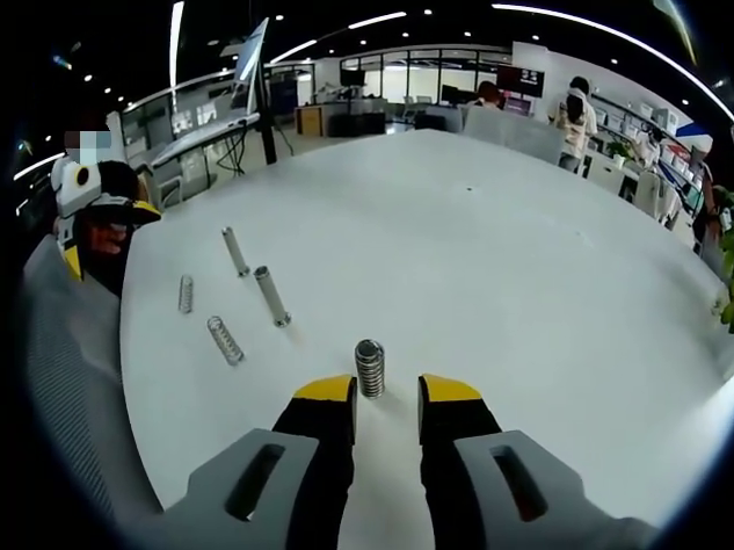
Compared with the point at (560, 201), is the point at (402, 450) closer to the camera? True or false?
true
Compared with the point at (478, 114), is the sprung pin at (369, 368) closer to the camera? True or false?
true
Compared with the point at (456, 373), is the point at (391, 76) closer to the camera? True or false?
false
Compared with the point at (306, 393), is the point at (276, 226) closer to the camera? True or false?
false
